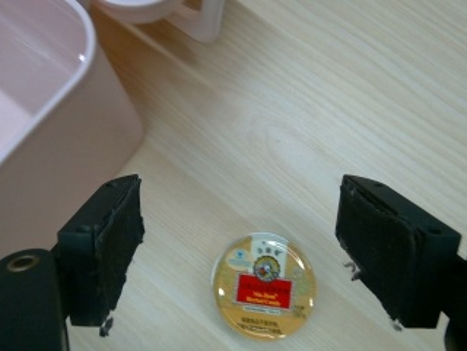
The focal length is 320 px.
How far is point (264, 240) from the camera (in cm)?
21.7
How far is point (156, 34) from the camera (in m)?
0.270
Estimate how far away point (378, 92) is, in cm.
26.2
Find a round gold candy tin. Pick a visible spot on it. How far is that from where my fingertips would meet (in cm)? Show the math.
Where the fingertips would meet: at (235, 199), depth: about 11.2 cm
Round gold candy tin: at (264, 277), depth: about 21.1 cm
Forward = object depth - fingertip depth = 21.1 - 11.2 = 9.9 cm
Right of the fingertips: about 2.7 cm
Down from the fingertips: about 5.9 cm
Distance = sqrt(forward^2 + right^2 + down^2) = sqrt(9.9^2 + 2.7^2 + 5.9^2) = 11.8 cm
